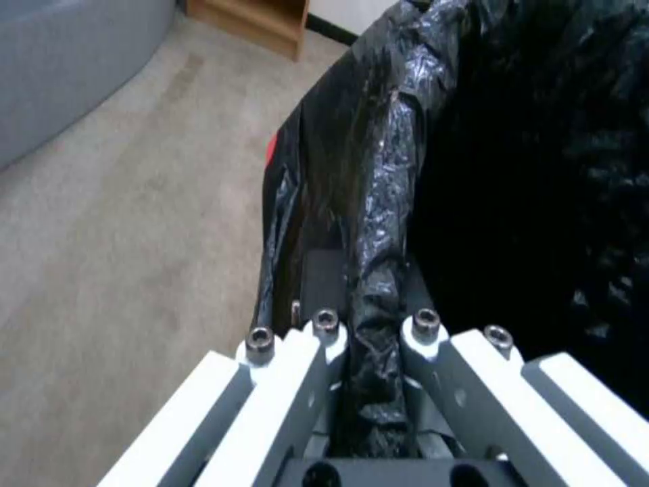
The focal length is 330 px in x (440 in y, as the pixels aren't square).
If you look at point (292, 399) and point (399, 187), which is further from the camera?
point (399, 187)

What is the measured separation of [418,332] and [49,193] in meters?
0.698

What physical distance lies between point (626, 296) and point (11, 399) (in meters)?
0.592

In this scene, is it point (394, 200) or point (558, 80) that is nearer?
point (394, 200)

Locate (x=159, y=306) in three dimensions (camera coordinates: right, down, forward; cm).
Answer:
(-26.3, 7.6, 51.7)

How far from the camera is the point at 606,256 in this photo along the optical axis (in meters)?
0.179

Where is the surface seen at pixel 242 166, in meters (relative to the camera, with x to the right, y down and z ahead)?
(-0.198, -0.133, 0.773)

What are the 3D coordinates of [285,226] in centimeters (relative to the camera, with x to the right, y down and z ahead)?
(-2.1, -0.6, 16.8)

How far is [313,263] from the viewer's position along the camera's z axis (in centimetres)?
11.5

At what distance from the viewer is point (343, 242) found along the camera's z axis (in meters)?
0.123

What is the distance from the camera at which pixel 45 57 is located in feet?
1.865

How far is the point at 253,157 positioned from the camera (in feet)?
2.647

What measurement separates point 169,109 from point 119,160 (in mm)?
191

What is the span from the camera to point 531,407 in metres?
0.066

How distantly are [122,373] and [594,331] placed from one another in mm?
513

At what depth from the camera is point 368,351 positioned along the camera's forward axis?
90mm

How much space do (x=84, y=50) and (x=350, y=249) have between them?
2.554ft

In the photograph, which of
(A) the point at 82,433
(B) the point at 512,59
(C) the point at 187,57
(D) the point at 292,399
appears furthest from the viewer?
(C) the point at 187,57

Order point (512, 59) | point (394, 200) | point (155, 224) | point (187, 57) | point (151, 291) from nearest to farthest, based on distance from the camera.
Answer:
point (394, 200)
point (512, 59)
point (151, 291)
point (155, 224)
point (187, 57)

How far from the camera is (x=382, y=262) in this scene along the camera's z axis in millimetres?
97

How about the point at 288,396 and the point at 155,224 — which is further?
the point at 155,224

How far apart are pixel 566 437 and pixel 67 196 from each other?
72.0 centimetres

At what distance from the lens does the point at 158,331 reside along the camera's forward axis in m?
0.496
